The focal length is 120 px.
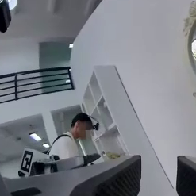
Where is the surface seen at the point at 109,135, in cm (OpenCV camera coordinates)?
(13.7, 53.4, 174.0)

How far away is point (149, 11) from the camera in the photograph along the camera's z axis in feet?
2.53

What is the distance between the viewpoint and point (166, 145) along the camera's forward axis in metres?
0.85

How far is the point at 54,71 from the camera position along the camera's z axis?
4154mm

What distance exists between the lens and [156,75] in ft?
2.72

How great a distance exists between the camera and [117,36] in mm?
1268

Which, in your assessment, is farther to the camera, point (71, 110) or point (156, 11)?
point (71, 110)

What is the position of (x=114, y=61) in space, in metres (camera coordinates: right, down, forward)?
(0.173, -0.422, 1.392)

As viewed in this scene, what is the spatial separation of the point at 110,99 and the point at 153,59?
0.57 metres

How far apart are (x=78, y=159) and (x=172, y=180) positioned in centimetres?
110.5

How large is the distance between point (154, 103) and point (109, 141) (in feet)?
3.38

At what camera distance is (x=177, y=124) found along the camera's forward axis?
710 mm

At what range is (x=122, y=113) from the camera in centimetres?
115.6

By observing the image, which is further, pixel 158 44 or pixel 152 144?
pixel 152 144

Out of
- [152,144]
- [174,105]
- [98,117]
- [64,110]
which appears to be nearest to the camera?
[174,105]

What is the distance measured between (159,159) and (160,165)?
69 millimetres

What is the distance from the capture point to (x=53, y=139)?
10.001 feet

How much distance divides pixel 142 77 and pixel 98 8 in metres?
1.42

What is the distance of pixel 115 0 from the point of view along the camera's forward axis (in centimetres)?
122.2

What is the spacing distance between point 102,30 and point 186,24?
4.162 ft

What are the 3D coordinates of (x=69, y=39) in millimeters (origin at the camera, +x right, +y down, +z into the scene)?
(-1222, -2190, 4806)

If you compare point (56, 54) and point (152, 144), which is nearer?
point (152, 144)

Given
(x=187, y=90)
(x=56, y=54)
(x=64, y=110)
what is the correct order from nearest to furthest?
(x=187, y=90) < (x=64, y=110) < (x=56, y=54)
